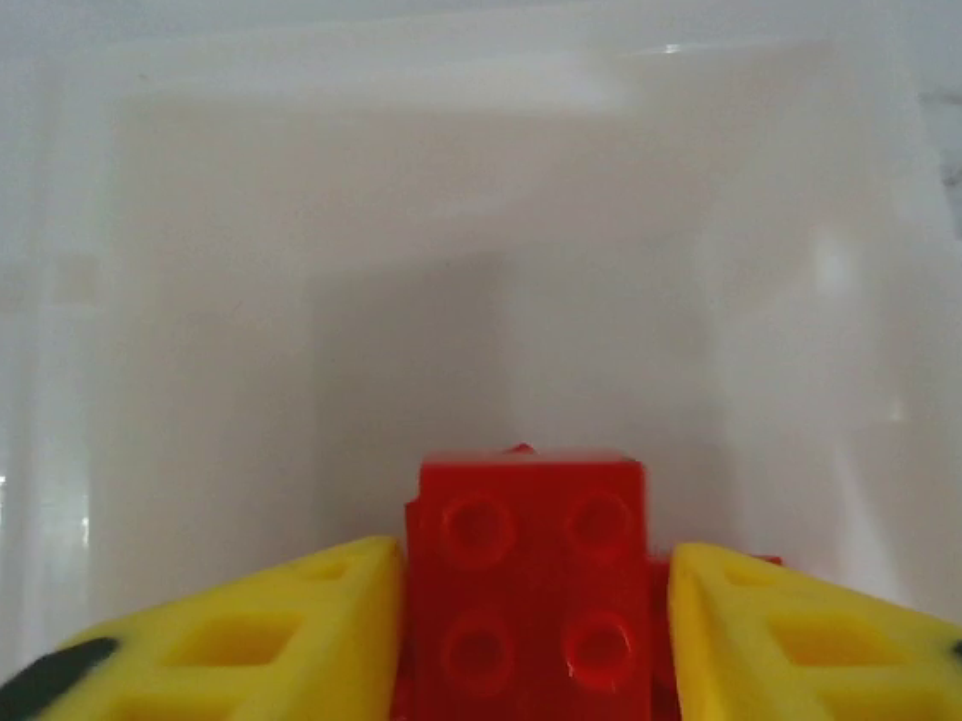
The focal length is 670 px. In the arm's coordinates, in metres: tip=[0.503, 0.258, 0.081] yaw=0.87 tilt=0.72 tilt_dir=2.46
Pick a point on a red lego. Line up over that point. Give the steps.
Red lego: pixel (528, 586)
Spot straight below the gripper: (537, 576)
Gap right in the image: about -0.001 m
Gap up in the image: about -0.001 m
Image right, in the arm's axes = (cos(yaw), sin(yaw)) = (cos(0.87), sin(0.87)) = (0.645, 0.764)
Image up, in the arm's axes = (-sin(yaw), cos(yaw)) = (-0.764, 0.645)
Move = gap right * image right + gap up * image up = -0.001 * (0.645, 0.764) + (-0.001) * (-0.764, 0.645) = (0.000, -0.001) m
Goal = tip + move = (0.503, 0.258) + (0.000, -0.001) = (0.503, 0.257) m
Length of the move = sqrt(0.000^2 + (-0.001)^2) = 0.001 m
Lined up already (within 0.02 m)? 0.001 < 0.02, so yes
